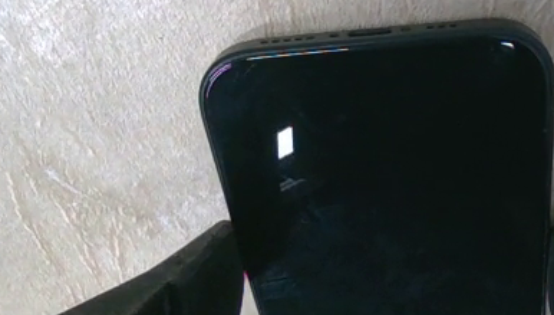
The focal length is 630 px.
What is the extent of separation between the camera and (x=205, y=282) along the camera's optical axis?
121mm

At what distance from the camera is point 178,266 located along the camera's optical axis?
11.7 centimetres

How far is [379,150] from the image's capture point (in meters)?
0.127

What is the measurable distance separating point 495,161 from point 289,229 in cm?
4.8

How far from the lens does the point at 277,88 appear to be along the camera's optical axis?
125 mm

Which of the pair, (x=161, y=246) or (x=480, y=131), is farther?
(x=161, y=246)

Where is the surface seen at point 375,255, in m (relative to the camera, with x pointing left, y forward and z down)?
(-0.023, 0.142, 0.022)

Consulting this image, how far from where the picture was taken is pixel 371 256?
0.467ft

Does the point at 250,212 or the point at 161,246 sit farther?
the point at 161,246

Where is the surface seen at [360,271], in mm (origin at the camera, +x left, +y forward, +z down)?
(-20, 145, 27)

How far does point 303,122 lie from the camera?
0.128 m

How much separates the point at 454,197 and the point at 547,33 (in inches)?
1.54

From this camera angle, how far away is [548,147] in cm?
12.0

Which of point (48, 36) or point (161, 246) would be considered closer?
point (48, 36)

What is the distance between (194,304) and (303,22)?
0.058 metres

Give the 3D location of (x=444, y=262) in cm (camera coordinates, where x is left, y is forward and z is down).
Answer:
(-3.9, 14.0, 2.4)

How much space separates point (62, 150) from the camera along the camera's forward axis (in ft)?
0.514

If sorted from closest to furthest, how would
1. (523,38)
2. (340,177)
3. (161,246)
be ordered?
1. (523,38)
2. (340,177)
3. (161,246)

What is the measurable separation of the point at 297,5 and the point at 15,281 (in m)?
0.113

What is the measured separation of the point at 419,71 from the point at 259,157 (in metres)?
0.038

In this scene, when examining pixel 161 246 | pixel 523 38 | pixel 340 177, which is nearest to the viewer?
pixel 523 38

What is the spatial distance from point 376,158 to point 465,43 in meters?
0.030

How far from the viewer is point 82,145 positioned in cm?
15.5
